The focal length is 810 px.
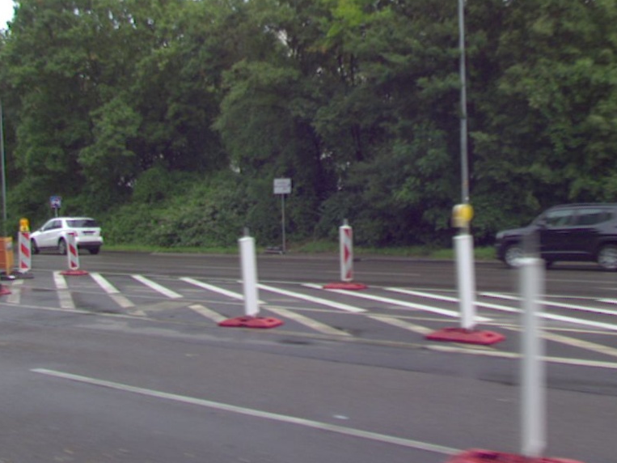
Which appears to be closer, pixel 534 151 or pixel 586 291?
pixel 586 291

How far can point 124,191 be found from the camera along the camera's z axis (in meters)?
48.4

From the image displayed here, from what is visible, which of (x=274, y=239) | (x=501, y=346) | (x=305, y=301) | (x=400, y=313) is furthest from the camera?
(x=274, y=239)

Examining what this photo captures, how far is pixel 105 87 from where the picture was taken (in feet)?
164

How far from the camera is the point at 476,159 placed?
30089 mm

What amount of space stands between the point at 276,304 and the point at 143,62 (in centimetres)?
3638

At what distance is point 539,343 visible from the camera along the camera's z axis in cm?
941

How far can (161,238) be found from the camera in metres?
39.7

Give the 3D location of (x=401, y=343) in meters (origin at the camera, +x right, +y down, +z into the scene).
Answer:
(1.13, 1.33, 9.86)

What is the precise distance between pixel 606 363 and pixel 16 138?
54.3 metres

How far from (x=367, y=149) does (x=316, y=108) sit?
428 centimetres

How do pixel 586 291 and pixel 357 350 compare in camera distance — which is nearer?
pixel 357 350

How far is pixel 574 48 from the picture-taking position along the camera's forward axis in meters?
25.4

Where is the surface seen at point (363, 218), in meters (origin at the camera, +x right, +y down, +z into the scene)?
(2.14, -0.50, 31.61)

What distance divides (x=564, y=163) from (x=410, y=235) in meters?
6.16

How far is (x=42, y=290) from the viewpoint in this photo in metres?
19.8

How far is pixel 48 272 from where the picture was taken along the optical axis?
23.2 metres

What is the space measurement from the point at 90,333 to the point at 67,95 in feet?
125

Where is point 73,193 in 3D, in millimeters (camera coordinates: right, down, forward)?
(-14731, -2312, 50610)

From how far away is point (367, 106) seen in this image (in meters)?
30.6

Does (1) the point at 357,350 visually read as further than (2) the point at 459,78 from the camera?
No

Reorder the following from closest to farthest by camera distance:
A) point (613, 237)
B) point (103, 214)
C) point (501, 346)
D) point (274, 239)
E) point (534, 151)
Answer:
point (501, 346) → point (613, 237) → point (534, 151) → point (274, 239) → point (103, 214)

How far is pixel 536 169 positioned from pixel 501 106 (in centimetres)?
274
